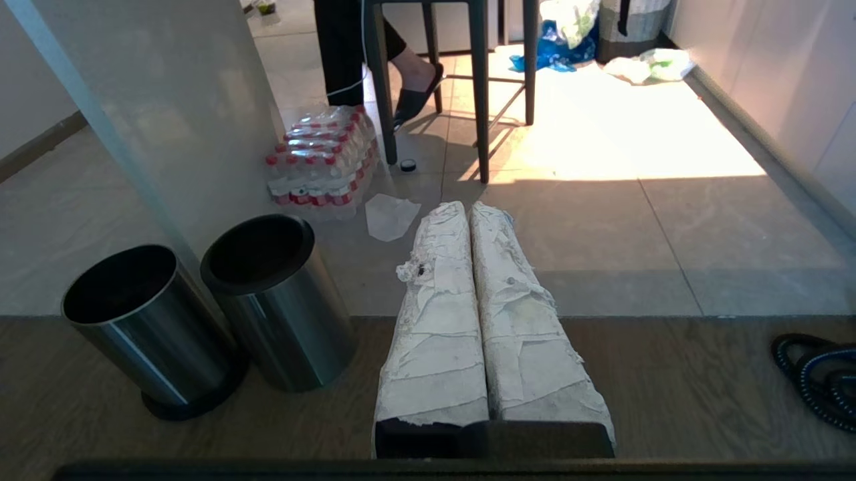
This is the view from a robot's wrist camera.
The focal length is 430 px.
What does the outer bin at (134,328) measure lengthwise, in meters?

0.370 m

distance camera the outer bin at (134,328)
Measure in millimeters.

728 mm

